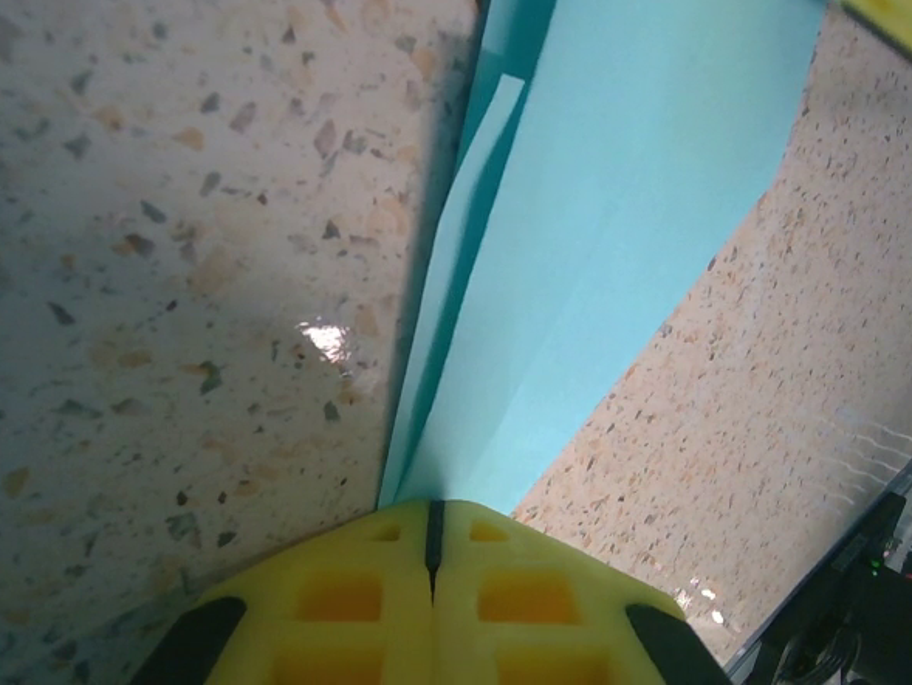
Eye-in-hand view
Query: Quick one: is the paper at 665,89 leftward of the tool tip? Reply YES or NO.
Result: NO
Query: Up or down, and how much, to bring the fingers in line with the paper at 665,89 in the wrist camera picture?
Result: up: 6.1 cm
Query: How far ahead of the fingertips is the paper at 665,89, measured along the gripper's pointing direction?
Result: roughly 3.7 cm
